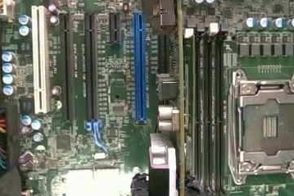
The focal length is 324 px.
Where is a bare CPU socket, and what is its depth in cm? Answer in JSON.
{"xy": [270, 128], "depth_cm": 28.9}
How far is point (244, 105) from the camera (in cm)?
28.2
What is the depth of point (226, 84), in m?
0.284
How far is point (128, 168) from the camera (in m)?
0.282
